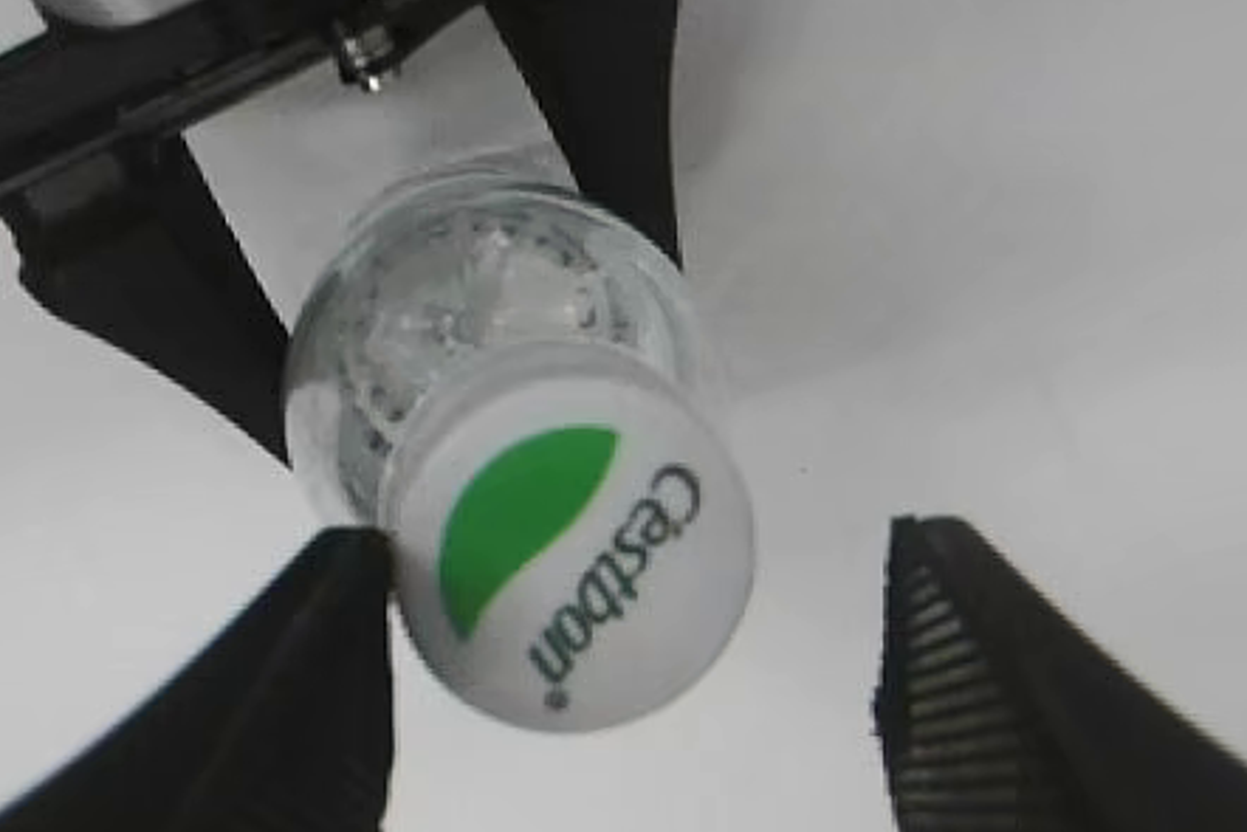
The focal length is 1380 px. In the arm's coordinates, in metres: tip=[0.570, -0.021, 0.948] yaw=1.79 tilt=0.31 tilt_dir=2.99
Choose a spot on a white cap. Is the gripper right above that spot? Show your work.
White cap: pixel (576, 559)
Going straight down, the gripper lands at: (647, 626)
Gap right in the image ≈ -0.006 m
Gap up in the image ≈ 0.009 m
Image right, in the arm's axes = (cos(yaw), sin(yaw)) = (cos(1.79), sin(1.79)) = (-0.217, 0.976)
Image up, in the arm's axes = (-sin(yaw), cos(yaw)) = (-0.976, -0.217)
Move = gap right × image right + gap up × image up = -0.006 × (-0.217, 0.976) + 0.009 × (-0.976, -0.217) = (-0.007, -0.008) m
Target = tip + move = (0.570, -0.021) + (-0.007, -0.008) = (0.563, -0.029) m
Distance to move = √((-0.007)² + (-0.008)²) = 0.011 m
Lined up (within 0.02 m)? 0.011 < 0.02, so yes
